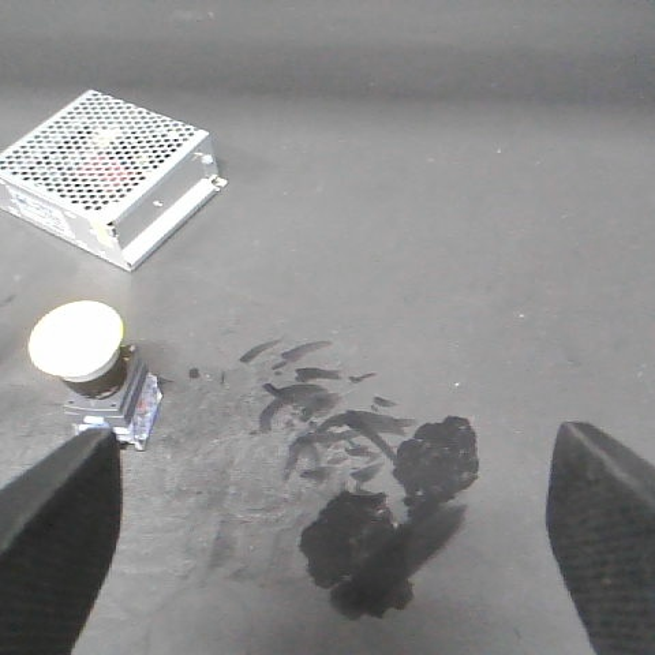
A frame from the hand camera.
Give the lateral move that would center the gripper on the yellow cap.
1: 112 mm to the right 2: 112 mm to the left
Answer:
2
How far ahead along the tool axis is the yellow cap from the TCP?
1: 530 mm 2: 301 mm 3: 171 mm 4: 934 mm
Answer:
3
